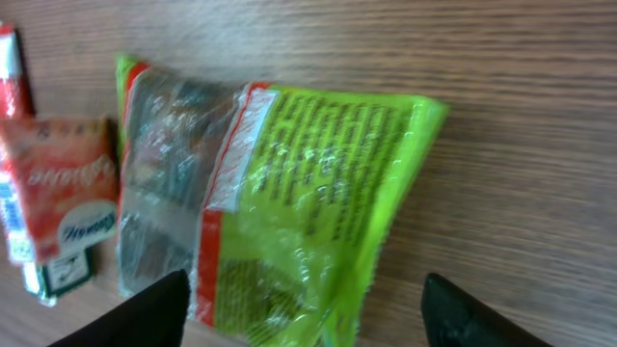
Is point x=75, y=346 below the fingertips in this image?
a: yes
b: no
a
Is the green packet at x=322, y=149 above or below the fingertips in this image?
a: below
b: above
b
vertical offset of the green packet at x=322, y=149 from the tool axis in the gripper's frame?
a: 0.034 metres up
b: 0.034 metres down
a
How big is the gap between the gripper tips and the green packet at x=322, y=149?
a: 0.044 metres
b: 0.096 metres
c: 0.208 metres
a
